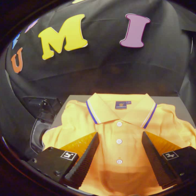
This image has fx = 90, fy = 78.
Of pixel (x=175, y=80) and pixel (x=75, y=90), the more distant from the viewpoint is pixel (x=75, y=90).
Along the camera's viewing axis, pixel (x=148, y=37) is twelve inches out.
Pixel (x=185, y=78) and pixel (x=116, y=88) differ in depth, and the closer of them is pixel (x=185, y=78).
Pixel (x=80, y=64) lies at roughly twenty-one inches from the camera.
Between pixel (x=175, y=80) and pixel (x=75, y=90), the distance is twenty-nine inches.
